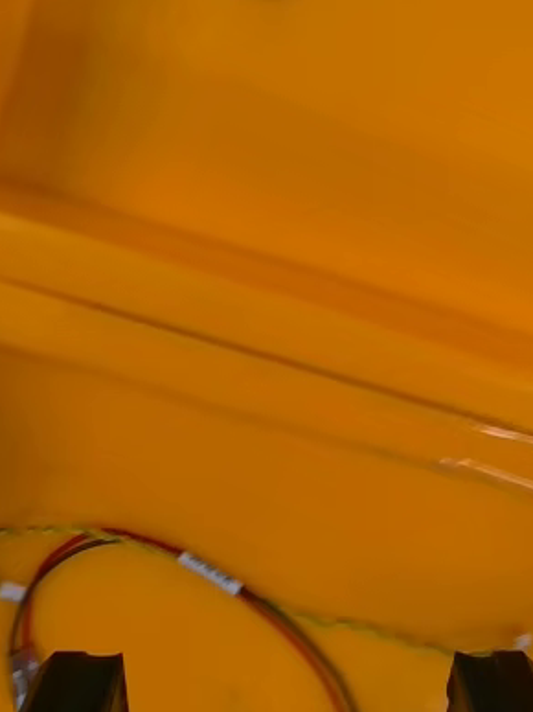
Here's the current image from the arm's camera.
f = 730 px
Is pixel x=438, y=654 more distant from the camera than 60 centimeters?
No
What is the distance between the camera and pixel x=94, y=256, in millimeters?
Approximately 174 millimeters.
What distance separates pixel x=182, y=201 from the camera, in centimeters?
23.4 centimeters from the camera.
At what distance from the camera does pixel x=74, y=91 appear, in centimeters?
Around 22.7 centimeters.
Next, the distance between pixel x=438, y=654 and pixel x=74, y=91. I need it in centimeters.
Close to 23.0 centimeters.
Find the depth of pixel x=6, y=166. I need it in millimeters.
231 millimeters.
